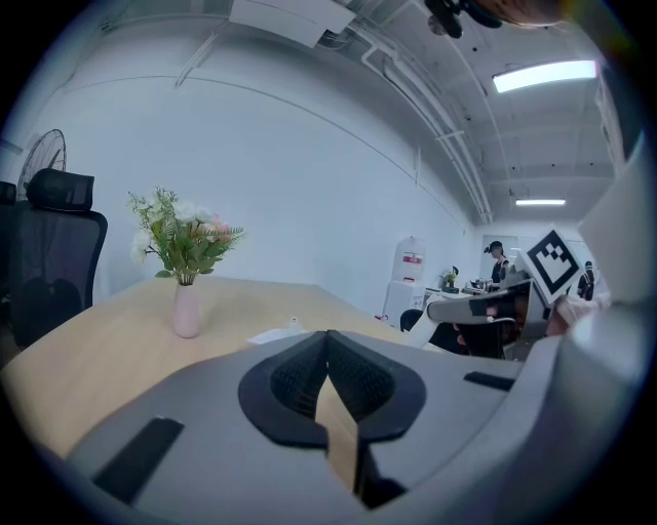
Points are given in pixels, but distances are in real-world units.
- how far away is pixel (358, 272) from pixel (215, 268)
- 109.9cm
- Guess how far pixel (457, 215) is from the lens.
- 265.3cm
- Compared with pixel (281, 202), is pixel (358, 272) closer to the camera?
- no
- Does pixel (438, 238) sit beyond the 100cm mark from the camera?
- yes
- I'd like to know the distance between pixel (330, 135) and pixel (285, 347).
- 151.0cm
